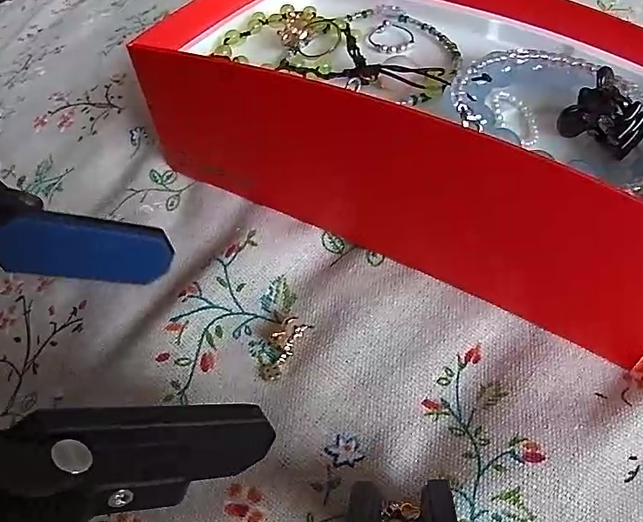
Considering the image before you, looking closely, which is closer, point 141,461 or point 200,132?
point 141,461

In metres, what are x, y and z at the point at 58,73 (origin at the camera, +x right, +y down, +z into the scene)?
(-0.150, -0.111, 0.267)

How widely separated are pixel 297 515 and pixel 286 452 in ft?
0.056

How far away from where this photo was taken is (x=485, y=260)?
139mm

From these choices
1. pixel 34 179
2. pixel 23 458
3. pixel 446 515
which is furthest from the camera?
pixel 34 179

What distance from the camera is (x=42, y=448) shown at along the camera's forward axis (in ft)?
0.248

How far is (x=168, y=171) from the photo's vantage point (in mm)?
204

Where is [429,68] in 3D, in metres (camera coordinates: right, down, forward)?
(0.033, -0.064, 0.166)

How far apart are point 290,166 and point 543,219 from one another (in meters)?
0.076

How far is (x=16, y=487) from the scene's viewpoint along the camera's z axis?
68mm

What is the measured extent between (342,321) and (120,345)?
68 mm

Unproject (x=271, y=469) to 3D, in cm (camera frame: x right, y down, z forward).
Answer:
(-1.4, 5.2, 12.9)

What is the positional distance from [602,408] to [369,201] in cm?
8.5

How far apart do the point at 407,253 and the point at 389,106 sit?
51mm

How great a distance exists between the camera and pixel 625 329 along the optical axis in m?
0.122

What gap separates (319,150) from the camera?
147mm

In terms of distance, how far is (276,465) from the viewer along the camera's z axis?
13.0 centimetres

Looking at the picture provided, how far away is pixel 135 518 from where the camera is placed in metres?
0.122

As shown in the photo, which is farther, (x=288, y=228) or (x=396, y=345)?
(x=288, y=228)

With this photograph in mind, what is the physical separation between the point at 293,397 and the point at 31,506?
83mm

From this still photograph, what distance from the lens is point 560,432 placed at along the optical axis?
0.121m

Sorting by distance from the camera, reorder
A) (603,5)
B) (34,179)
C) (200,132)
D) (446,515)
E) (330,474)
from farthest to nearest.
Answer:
(603,5), (34,179), (200,132), (330,474), (446,515)

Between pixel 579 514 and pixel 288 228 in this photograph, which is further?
pixel 288 228
